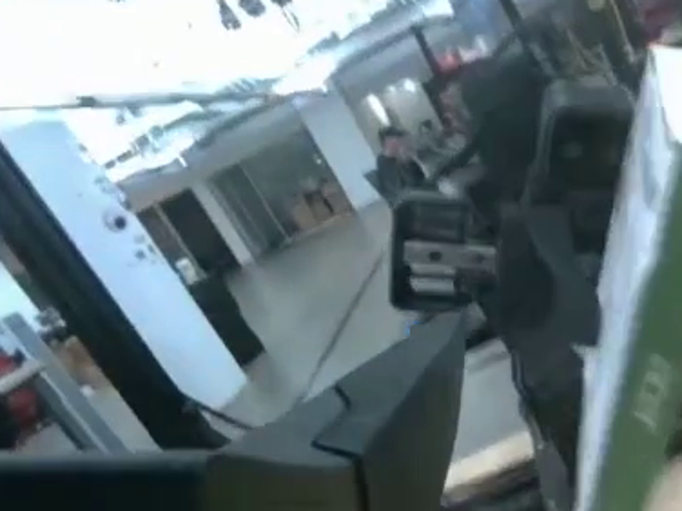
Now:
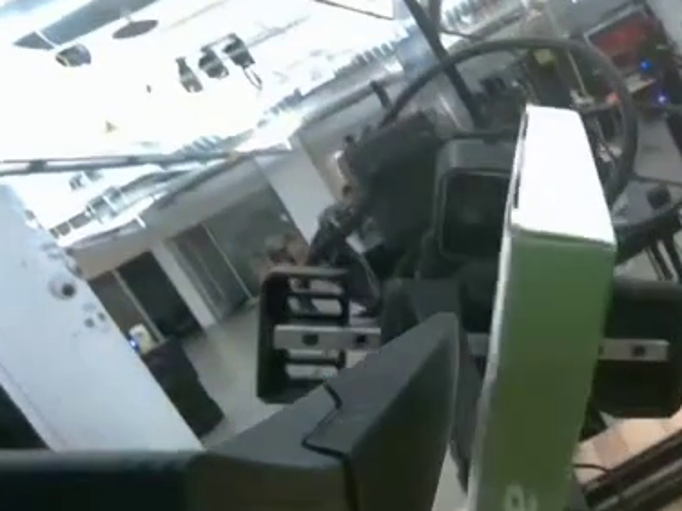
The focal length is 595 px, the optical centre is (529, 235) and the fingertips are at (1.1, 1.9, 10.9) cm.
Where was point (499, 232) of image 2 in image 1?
[616, 161]
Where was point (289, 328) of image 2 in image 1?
[415, 245]
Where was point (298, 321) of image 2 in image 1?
[422, 239]
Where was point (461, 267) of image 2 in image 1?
[567, 194]
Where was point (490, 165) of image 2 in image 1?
[596, 102]
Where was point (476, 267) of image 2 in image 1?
[582, 195]
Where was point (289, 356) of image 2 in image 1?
[413, 271]
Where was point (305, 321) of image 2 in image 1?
[428, 240]
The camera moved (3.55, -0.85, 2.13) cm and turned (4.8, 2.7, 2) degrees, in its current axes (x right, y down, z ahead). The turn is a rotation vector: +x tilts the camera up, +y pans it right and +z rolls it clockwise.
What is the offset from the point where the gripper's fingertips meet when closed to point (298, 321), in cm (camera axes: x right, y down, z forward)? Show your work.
In image 1: (422, 239)
Lens distortion: small
Without the rotation = (422, 239) rotated by (-4.8, -2.7, -2) degrees = (393, 294)
Disparity in x = 393 - 298 = 95 px
Pixels from centre = 393 - 529 = -136 px
Depth = (focal length * move right - pixels from centre * move ahead) / disparity = (595 * 3.55 - (-136) * 2.13) / 95 = (2112.25 - (-289.68)) / 95 = 2401.93 / 95 = 25.3 cm
Right of the camera = (x - centre x) * depth / focal length = (298 - 529) * 25.3 / 595 = -9.8 cm
Down from the camera = (y - centre y) * depth / focal length = (321 - 235) * 25.3 / 595 = 3.7 cm
Offset = (right, down, depth) - fingertips = (-9.8, 3.7, 25.3) - (1.1, 1.9, 10.9) = (-10.9, 1.8, 14.4) cm
Between the fingers? no
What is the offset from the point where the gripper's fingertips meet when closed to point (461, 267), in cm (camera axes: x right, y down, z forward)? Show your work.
In image 1: (567, 194)
Lens distortion: small
Without the rotation = (567, 194) rotated by (-4.8, -2.7, -2) degrees = (538, 243)
Disparity in x = 538 - 461 = 77 px
Pixels from centre = 538 - 529 = 9 px
Depth = (focal length * move right - pixels from centre * move ahead) / disparity = (595 * 3.55 - 9 * 2.13) / 77 = (2112.25 - 19.17) / 77 = 2093.08 / 77 = 27.2 cm
Right of the camera = (x - centre x) * depth / focal length = (461 - 529) * 27.2 / 595 = -3.1 cm
Down from the camera = (y - centre y) * depth / focal length = (267 - 235) * 27.2 / 595 = 1.5 cm
Offset = (right, down, depth) - fingertips = (-3.1, 1.5, 27.2) - (1.1, 1.9, 10.9) = (-4.2, -0.4, 16.3) cm
Between the fingers? no
